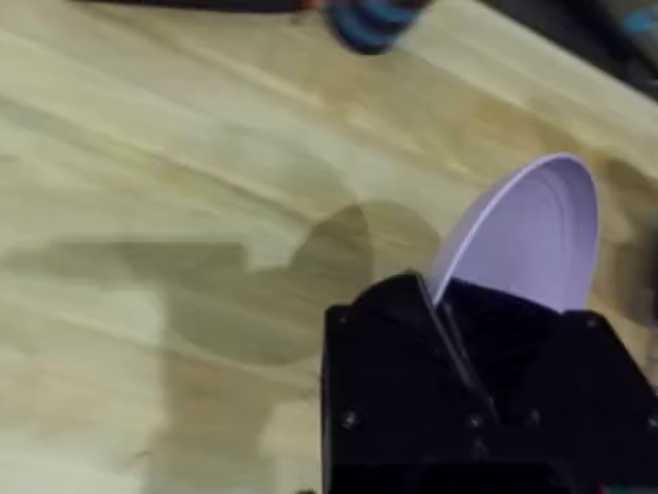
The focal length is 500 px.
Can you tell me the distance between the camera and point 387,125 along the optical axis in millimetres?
469

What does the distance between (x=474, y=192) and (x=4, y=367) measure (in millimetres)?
421

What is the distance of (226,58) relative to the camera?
1.394 ft

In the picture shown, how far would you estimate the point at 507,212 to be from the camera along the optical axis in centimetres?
22.7

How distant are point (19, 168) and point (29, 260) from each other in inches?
2.69

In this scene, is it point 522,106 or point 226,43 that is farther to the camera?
point 522,106

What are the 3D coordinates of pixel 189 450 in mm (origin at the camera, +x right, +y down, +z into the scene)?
(-105, 154, 373)

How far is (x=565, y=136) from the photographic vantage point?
1.778 feet

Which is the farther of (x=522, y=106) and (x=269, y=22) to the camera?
(x=522, y=106)

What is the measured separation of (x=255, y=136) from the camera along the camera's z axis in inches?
16.68

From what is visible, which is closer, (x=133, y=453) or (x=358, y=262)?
(x=133, y=453)

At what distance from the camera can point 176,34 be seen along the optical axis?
1.356ft

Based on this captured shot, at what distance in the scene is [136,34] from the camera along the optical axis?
402 mm

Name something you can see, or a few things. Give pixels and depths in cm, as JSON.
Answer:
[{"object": "plate", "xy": [529, 235], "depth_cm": 24.0}]

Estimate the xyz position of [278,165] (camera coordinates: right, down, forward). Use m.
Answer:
(-0.043, -0.070, 0.427)

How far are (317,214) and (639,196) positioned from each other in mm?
380

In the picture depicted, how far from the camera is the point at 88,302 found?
0.361 m

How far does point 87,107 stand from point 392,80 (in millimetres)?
270
